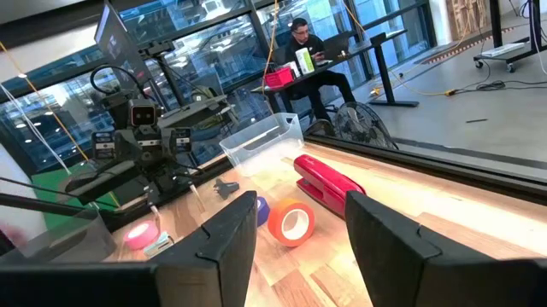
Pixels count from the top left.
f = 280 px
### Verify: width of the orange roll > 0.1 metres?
no

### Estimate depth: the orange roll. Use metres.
0.369 metres

